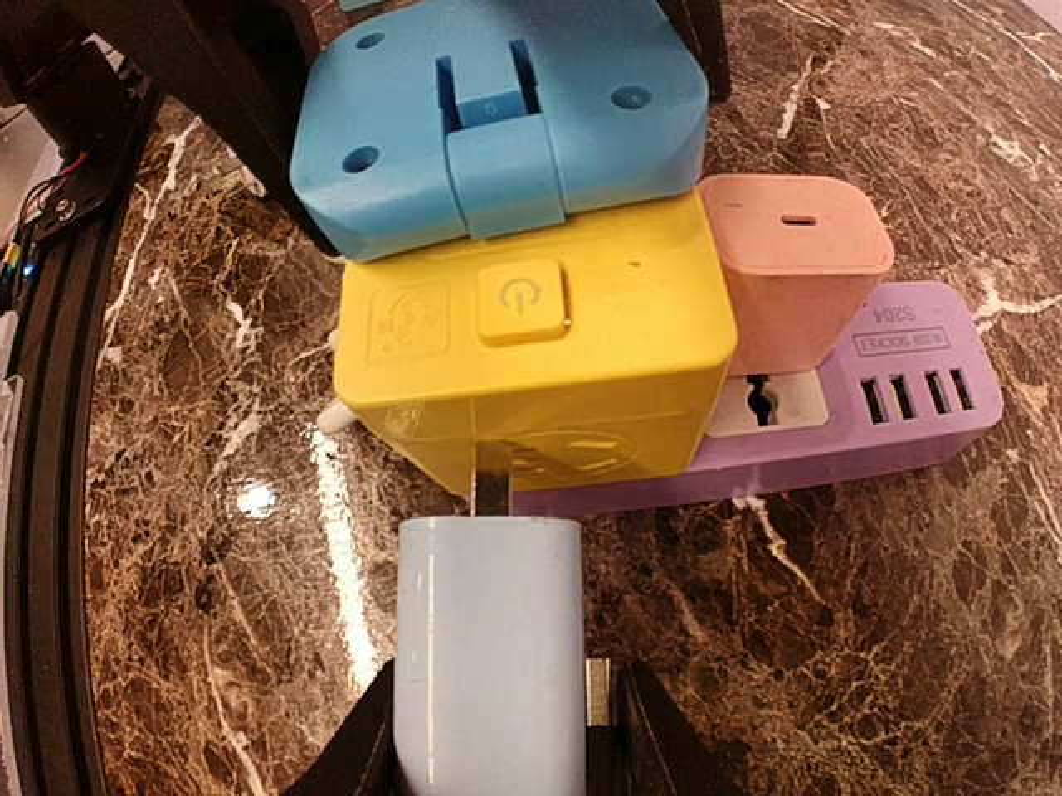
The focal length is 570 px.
Operator: Which side of the yellow adapter would I tap, left or right as seen in the image, to move it closer to the purple power strip?
Robot: left
Operator: If you reflected this image in a mirror held along its bottom edge, would the reflection show the purple power strip to the left or right of the yellow adapter?
Robot: right
Operator: Would the camera flash's light be stronger by the time it reached the yellow adapter than at the purple power strip?
Robot: yes
Operator: Under the rule 'ignore the yellow adapter unless it is the nearer of it and the purple power strip to the lens', is the yellow adapter ignored?
Robot: no
